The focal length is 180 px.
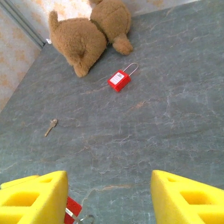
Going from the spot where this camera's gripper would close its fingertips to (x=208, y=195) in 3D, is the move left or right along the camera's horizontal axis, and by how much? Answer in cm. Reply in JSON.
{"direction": "right", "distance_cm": 3.8}

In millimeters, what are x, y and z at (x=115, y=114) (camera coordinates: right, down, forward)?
(9, 5, 415)

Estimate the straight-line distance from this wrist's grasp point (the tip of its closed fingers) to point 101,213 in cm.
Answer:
26.3

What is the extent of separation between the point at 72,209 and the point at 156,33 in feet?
1.562

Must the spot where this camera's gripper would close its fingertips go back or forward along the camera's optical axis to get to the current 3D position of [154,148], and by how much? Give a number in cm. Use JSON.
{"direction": "forward", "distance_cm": 23.9}

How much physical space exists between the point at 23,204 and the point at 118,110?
0.349 m

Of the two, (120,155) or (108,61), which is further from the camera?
(108,61)

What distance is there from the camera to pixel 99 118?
43.0cm

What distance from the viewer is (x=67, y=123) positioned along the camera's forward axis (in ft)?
1.542

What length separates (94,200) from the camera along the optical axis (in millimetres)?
332

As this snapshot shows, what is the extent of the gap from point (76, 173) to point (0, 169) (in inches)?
10.41

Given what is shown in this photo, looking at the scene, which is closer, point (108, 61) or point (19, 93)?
point (108, 61)

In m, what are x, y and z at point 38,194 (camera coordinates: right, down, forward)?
(-0.028, 0.032, 0.069)

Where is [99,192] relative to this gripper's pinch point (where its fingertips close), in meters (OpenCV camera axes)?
(-0.022, 0.115, 0.242)

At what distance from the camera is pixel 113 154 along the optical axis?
1.196 feet

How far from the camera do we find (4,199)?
64 mm

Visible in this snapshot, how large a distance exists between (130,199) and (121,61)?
351mm

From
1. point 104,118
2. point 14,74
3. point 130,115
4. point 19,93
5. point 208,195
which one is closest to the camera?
point 208,195

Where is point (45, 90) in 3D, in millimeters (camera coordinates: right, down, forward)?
(-222, -71, 602)

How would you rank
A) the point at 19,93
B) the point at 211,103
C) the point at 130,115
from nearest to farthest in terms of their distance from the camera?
the point at 211,103, the point at 130,115, the point at 19,93

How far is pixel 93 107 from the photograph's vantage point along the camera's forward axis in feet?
1.510

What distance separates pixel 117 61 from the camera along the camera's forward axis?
1.686 feet

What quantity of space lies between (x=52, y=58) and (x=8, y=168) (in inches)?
16.76

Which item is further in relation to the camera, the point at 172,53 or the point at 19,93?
the point at 19,93

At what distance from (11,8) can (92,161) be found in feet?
2.386

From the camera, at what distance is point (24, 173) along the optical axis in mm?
446

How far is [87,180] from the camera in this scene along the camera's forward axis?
0.360m
